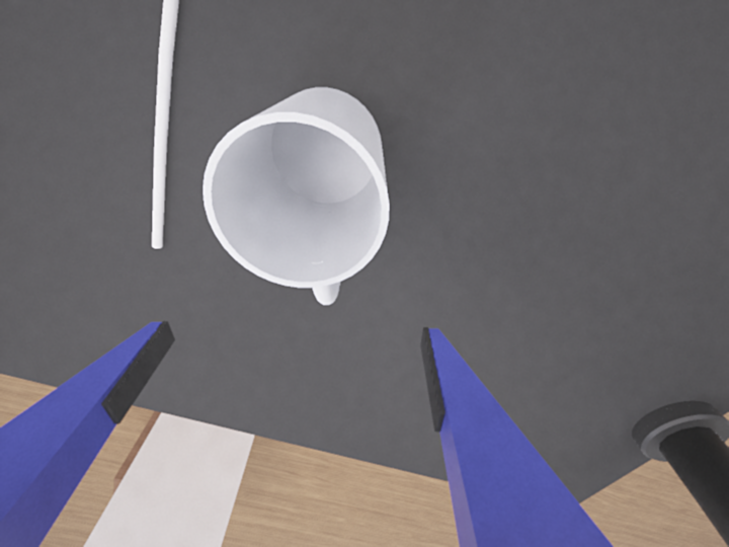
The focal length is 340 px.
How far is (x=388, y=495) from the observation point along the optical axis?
1911mm

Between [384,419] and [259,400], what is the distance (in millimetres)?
145

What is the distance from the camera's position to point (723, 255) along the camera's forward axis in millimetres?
275

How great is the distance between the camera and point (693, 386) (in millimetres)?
361

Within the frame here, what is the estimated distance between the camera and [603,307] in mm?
306

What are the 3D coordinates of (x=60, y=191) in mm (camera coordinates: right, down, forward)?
(-227, -61, 254)

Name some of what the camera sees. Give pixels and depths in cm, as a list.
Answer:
- mug (301, 191): 24.8 cm

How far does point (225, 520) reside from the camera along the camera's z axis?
3.786 feet

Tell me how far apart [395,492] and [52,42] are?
2193 millimetres

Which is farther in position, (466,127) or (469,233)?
(469,233)

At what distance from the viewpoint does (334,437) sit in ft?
1.379

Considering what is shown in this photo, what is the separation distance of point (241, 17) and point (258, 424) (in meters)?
0.395

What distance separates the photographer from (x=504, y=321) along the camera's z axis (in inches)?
12.45

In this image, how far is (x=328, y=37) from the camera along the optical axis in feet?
0.659

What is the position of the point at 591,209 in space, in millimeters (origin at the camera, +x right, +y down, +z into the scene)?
(170, -48, 256)

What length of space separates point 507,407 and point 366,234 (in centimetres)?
31.5

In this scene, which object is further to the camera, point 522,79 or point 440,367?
point 522,79

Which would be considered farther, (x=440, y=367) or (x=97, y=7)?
(x=97, y=7)
